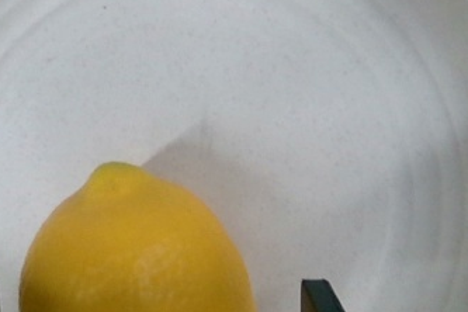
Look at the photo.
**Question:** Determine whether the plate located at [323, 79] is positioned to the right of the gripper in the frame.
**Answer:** yes

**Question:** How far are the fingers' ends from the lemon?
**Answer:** 3.5 cm

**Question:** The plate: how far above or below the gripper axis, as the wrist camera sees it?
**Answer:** up by 6.3 cm

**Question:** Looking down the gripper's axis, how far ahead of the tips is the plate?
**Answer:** 1.6 cm

